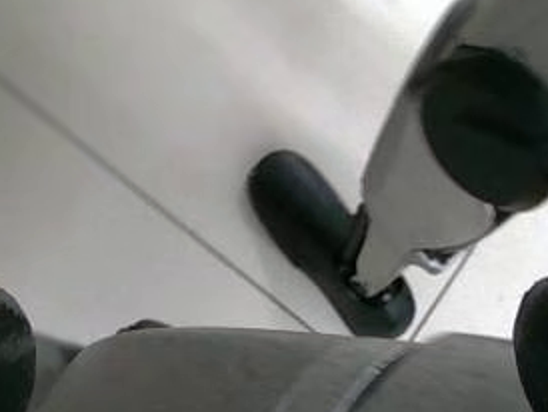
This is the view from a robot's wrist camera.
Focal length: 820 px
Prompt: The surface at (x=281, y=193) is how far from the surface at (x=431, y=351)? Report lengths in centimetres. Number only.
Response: 52.4

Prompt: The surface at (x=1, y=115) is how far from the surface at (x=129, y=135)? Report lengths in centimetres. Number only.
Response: 10.2

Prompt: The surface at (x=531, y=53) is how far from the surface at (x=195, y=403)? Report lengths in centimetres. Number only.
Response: 22.3

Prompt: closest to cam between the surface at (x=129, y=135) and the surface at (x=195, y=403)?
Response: surface at (x=195, y=403)

